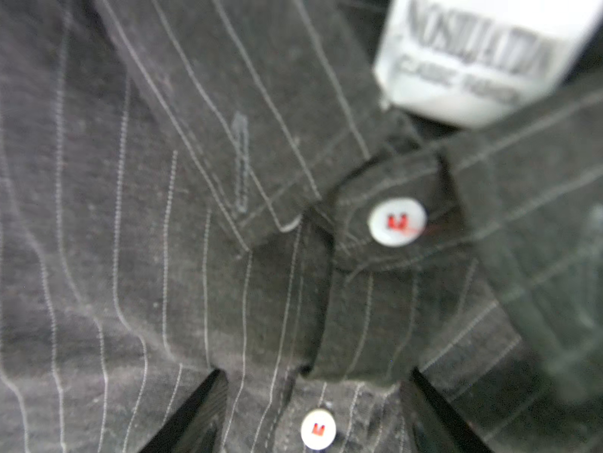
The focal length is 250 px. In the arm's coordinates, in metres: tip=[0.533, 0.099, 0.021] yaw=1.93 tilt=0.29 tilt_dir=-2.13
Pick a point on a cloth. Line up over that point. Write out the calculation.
Cloth: at (110, 234)
Going straight down, the gripper lands at: (309, 371)
Gap right in the picture ≈ -0.066 m
Gap up in the picture ≈ 0.050 m
Picture right, in the arm's axes = (cos(yaw), sin(yaw)) = (cos(1.93), sin(1.93)) = (-0.352, 0.936)
Picture up, in the arm's axes = (-sin(yaw), cos(yaw)) = (-0.936, -0.352)
Move = gap right * picture right + gap up * picture up = -0.066 * (-0.352, 0.936) + 0.050 * (-0.936, -0.352) = (-0.024, -0.079) m
Goal = tip + move = (0.533, 0.099) + (-0.024, -0.079) = (0.509, 0.020) m
Distance to move = sqrt((-0.024)^2 + (-0.079)^2) = 0.083 m
Lined up to begin with (within 0.02 m)? 0.083 >= 0.02, so no
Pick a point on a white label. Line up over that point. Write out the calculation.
White label: at (474, 59)
Going straight down, the gripper lands at: (309, 371)
Gap right in the picture ≈ 0.039 m
Gap up in the picture ≈ 0.093 m
Picture right, in the arm's axes = (cos(yaw), sin(yaw)) = (cos(1.93), sin(1.93)) = (-0.352, 0.936)
Picture up, in the arm's axes = (-sin(yaw), cos(yaw)) = (-0.936, -0.352)
Move = gap right * picture right + gap up * picture up = 0.039 * (-0.352, 0.936) + 0.093 * (-0.936, -0.352) = (-0.101, 0.004) m
Goal = tip + move = (0.533, 0.099) + (-0.101, 0.004) = (0.432, 0.103) m
Distance to move = sqrt((-0.101)^2 + 0.004^2) = 0.101 m
Lined up to begin with (within 0.02 m)? 0.101 >= 0.02, so no
